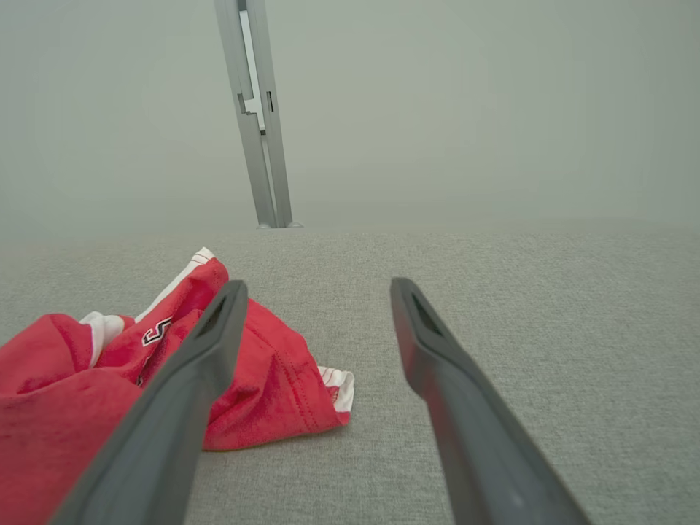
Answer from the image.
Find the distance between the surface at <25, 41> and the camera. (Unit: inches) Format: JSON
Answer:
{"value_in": 22.7}
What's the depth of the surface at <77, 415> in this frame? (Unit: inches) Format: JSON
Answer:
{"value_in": 5.2}
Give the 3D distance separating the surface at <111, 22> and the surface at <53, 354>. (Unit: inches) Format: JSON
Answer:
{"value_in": 26.7}
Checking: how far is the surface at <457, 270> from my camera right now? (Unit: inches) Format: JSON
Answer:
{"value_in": 13.5}
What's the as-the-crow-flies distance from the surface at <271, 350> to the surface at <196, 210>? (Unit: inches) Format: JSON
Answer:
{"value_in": 25.1}
